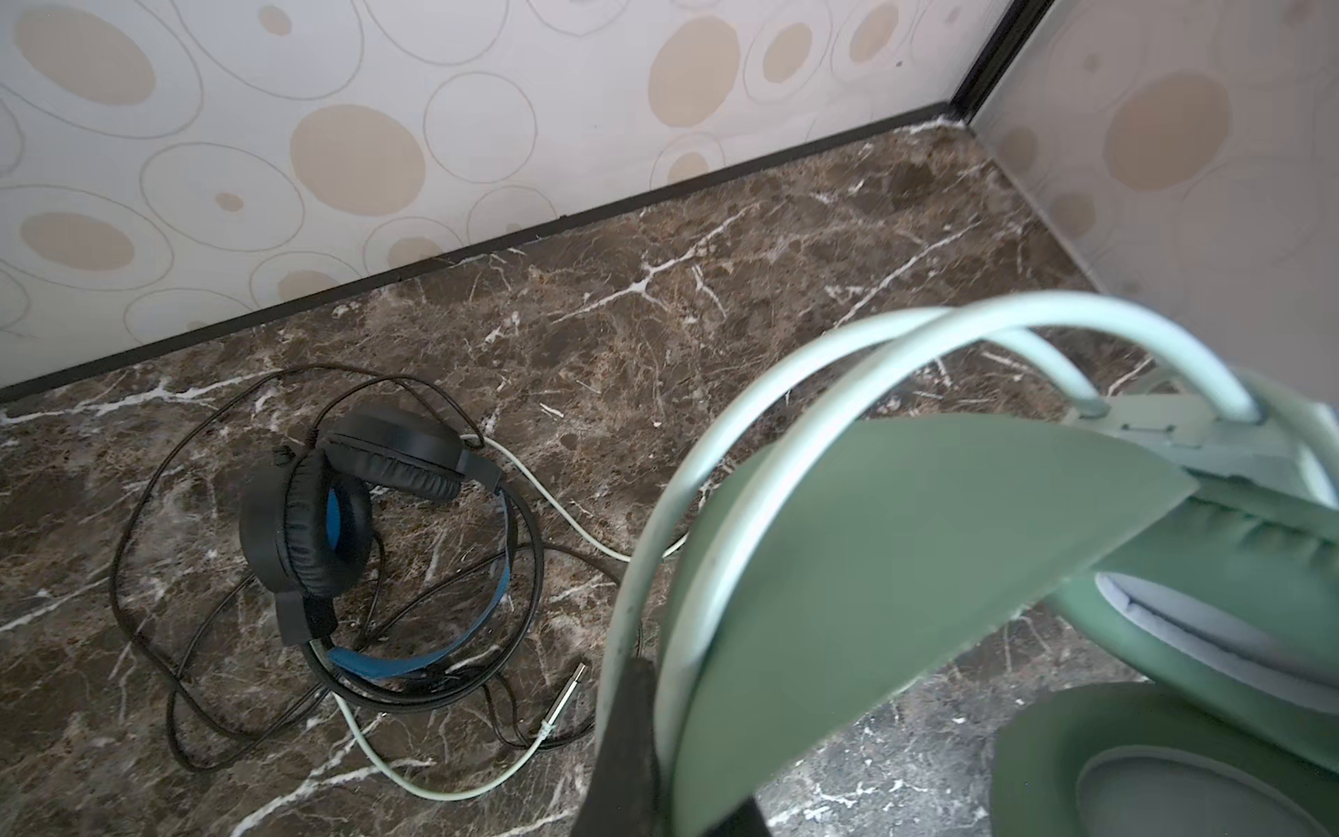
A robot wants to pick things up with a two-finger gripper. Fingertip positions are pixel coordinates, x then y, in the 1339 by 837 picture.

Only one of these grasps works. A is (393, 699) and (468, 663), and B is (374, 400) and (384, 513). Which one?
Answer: B

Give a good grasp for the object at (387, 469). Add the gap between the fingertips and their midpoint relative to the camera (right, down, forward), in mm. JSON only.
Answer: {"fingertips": [[416, 513], [453, 414]], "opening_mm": 76, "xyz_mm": [-179, 32, 368]}

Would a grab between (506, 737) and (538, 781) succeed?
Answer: Yes

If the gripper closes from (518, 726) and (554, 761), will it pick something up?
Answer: Yes

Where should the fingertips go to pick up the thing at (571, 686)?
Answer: [[527, 714], [557, 747]]

